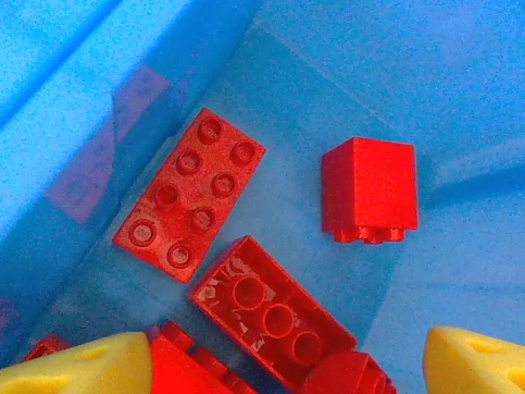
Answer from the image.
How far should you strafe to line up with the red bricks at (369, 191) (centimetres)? Right: 3.6 cm.
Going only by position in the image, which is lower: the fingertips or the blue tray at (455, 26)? The fingertips.
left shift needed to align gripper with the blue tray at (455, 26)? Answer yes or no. No.
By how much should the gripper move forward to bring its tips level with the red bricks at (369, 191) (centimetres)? Roughly 9.6 cm.
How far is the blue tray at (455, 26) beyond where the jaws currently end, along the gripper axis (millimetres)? Roughly 99 mm.
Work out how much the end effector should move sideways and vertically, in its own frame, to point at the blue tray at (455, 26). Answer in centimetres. Right: 6.4 cm and up: 6.0 cm.
